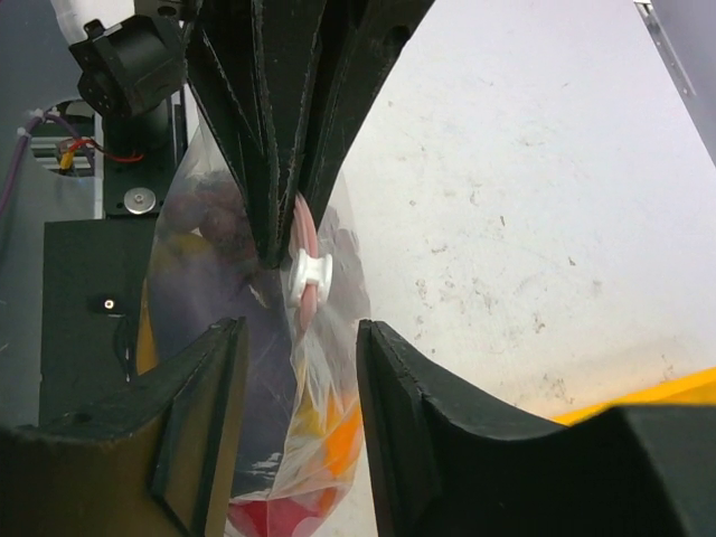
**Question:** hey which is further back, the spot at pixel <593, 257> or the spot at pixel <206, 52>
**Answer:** the spot at pixel <593, 257>

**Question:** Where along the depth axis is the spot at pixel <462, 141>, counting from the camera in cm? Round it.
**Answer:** around 61cm

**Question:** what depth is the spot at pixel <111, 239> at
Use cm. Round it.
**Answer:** around 43cm

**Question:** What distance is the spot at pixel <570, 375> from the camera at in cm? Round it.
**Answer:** around 53cm

